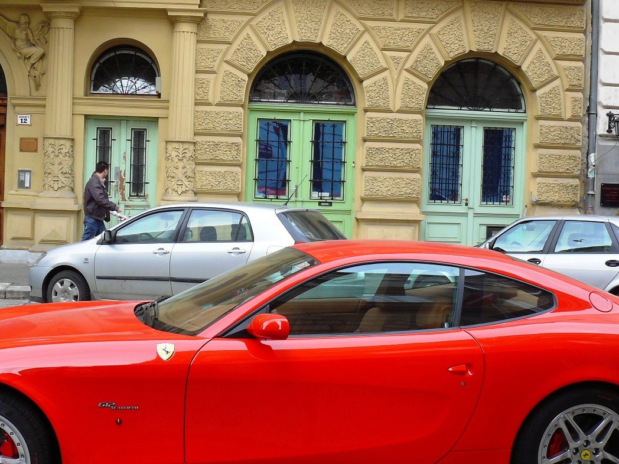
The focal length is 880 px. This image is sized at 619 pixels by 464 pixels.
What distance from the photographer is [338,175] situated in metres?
16.2

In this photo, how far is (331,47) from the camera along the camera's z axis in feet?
51.7

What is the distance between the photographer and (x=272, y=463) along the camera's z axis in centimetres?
413

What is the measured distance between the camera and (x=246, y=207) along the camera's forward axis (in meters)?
10.3

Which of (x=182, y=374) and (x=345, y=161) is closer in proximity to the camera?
(x=182, y=374)

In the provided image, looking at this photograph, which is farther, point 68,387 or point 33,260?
point 33,260

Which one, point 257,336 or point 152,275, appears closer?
point 257,336

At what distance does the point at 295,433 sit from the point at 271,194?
39.5 ft

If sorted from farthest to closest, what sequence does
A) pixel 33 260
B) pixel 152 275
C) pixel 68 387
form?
1. pixel 33 260
2. pixel 152 275
3. pixel 68 387

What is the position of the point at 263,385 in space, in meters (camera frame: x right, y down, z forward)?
(-0.21, 0.71, 4.09)

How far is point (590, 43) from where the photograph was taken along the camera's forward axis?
1652 centimetres

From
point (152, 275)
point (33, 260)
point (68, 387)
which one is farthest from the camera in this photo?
point (33, 260)

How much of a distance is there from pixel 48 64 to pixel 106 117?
4.47 feet

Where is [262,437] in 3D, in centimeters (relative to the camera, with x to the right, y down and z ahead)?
(-22, 95, 411)

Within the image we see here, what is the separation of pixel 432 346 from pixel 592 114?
13.3 meters

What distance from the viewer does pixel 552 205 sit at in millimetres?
16520

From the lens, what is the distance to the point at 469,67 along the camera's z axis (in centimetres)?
1652

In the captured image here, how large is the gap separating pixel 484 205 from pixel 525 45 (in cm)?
302

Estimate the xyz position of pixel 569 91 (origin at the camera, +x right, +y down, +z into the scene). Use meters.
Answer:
(4.82, -2.62, 16.45)

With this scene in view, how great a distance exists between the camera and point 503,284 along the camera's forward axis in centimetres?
459

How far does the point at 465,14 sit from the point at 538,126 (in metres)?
2.48

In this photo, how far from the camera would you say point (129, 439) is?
159 inches

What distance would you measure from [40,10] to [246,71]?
3806 mm
